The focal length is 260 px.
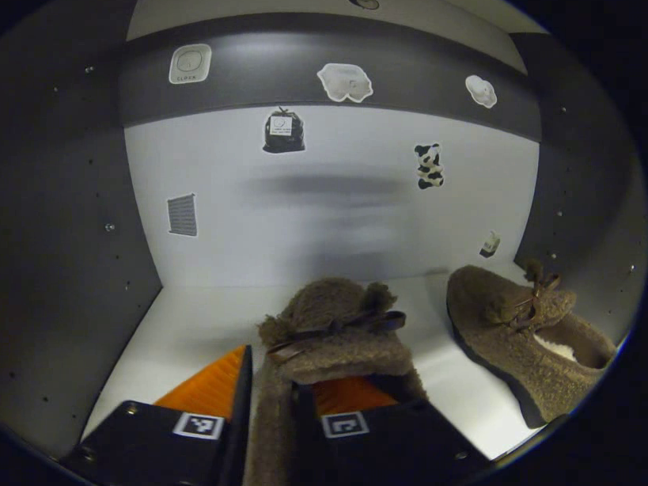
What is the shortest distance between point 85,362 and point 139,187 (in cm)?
18.0

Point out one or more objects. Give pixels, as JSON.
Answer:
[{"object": "shoe", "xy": [334, 338]}]

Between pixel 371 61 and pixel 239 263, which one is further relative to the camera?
pixel 239 263

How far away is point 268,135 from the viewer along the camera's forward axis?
18.6cm

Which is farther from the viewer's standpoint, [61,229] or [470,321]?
[470,321]

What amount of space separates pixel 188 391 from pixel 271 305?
0.501ft

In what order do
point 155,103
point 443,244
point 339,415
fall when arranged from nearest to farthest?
point 339,415
point 155,103
point 443,244

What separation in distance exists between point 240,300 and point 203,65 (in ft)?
0.827

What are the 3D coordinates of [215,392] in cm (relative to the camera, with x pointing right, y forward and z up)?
(-4.4, 8.6, -7.6)

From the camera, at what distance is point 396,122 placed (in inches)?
7.76

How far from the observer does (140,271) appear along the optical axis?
19.4 cm

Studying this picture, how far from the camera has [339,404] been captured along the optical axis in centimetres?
8.5

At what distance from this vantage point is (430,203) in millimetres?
242

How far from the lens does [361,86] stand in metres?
0.176

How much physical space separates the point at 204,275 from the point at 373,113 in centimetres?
24.3

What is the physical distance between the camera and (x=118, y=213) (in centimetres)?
15.9

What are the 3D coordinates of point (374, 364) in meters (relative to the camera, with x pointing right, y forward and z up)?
(0.026, 0.103, -0.062)

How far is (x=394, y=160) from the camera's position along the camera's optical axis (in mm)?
215
